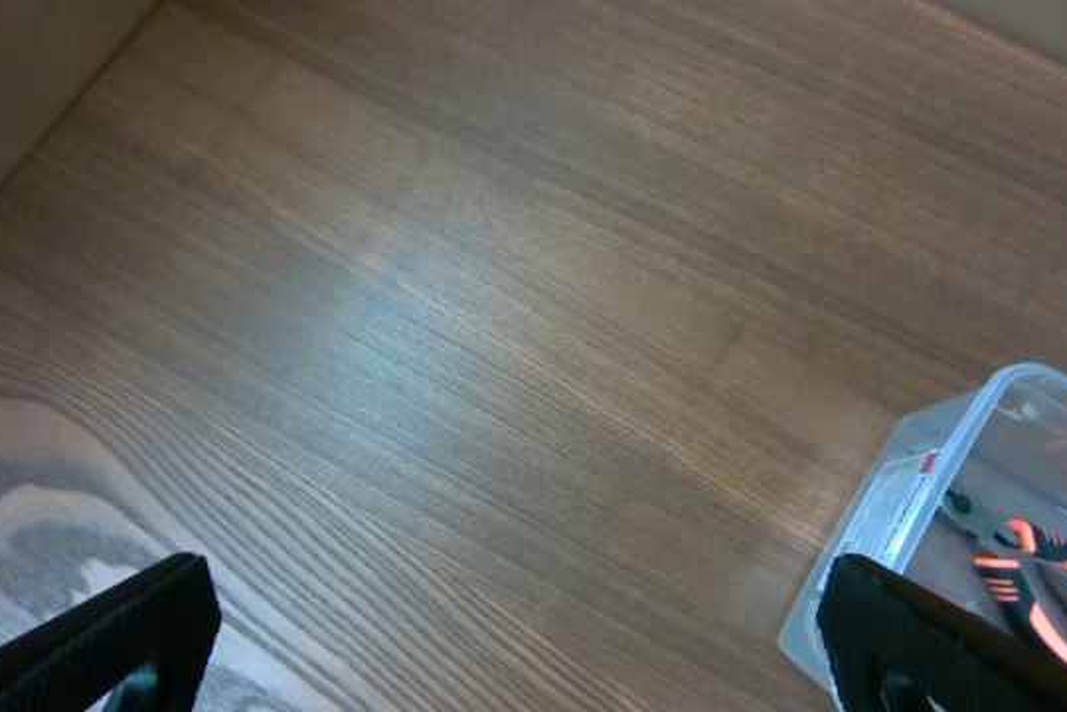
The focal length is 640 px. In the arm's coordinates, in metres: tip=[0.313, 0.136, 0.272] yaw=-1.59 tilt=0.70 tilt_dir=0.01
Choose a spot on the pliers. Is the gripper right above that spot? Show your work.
Pliers: at (1012, 544)
Where the gripper would land: (533, 533)
Offset right in the image ≈ 0.275 m
Offset up in the image ≈ -0.005 m
Image right, in the arm's axes = (cos(yaw), sin(yaw)) = (cos(-1.59), sin(-1.59)) = (-0.019, -1.000)
Image up, in the arm's axes = (-sin(yaw), cos(yaw)) = (1.000, -0.019)
Move = offset right · image right + offset up · image up = 0.275 · (-0.019, -1.000) + (-0.005) · (1.000, -0.019) = (-0.010, -0.275) m
Target = tip + move = (0.313, 0.136) + (-0.010, -0.275) = (0.303, -0.139) m
Distance to move = √((-0.010)² + (-0.275)²) = 0.275 m
Lined up (within 0.02 m)? 0.275 ≥ 0.02, so no
